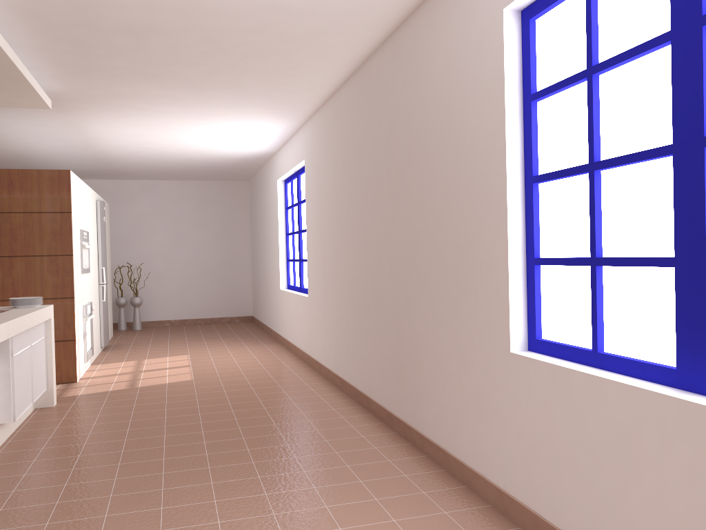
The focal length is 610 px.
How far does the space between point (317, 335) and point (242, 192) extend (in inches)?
215

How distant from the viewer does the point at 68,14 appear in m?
3.36

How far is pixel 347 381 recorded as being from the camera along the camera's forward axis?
5003 mm

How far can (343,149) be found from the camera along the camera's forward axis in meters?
4.95

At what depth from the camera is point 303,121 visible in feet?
20.2

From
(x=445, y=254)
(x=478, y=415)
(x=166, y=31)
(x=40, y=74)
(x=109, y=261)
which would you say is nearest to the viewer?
(x=478, y=415)

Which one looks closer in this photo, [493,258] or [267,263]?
[493,258]

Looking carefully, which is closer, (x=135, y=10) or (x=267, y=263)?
(x=135, y=10)

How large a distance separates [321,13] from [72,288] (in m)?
3.74

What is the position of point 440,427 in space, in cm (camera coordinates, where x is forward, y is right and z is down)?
(327, 47, 87)

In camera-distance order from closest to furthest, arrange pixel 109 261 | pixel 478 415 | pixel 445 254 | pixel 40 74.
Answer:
pixel 478 415
pixel 445 254
pixel 40 74
pixel 109 261

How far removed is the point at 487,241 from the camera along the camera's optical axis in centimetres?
273

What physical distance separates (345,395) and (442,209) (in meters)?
2.30

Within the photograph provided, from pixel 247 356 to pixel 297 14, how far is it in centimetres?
445

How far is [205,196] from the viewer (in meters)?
10.7

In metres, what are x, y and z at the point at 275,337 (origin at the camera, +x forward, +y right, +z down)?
(8.47, -1.07, 1.01)

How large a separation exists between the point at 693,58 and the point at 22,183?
219 inches

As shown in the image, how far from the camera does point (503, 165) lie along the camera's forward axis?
8.46 ft

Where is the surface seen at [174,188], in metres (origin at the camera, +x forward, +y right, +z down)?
(10.52, -3.07, -1.32)

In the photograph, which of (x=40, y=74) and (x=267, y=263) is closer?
(x=40, y=74)

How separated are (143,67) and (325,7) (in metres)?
1.64

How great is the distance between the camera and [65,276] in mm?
5721

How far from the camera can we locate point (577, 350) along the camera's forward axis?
2279 mm
